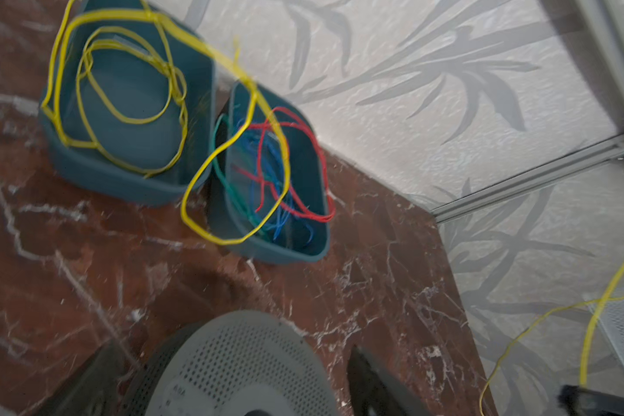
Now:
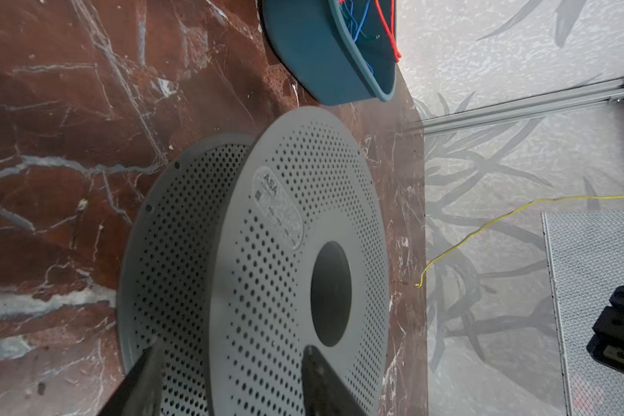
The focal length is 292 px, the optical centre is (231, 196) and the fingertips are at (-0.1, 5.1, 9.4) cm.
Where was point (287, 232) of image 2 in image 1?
out of view
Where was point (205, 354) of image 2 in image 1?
out of view
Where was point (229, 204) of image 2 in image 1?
out of view
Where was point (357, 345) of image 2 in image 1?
out of view
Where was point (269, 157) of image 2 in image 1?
[177, 373]
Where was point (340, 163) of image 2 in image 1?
[255, 343]
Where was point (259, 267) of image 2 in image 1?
out of view
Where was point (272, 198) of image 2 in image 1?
[181, 400]
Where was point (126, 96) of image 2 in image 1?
[110, 333]
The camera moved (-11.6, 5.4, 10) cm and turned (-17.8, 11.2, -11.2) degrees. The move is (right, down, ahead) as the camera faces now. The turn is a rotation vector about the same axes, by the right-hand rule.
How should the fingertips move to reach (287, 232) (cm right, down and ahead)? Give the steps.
In image 1: out of view, so can't triangulate
Estimated depth ≈ 13.4 cm
Right of the camera ≈ 2.5 cm
Down from the camera ≈ 1.5 cm
Offset = (right, down, depth) − fingertips = (2.5, 1.5, 13.4) − (-0.1, 5.1, 9.4) = (2.6, -3.6, 4.0) cm
Between the fingers? no
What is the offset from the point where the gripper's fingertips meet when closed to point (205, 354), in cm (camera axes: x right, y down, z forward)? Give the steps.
In image 1: out of view, so can't triangulate
Estimated depth ≈ 9.6 cm
Right of the camera ≈ -0.9 cm
Down from the camera ≈ 4.9 cm
Offset = (right, down, depth) − fingertips = (-0.9, 4.9, 9.6) − (-0.1, 5.1, 9.4) = (-0.8, -0.2, 0.2) cm
Between the fingers? yes
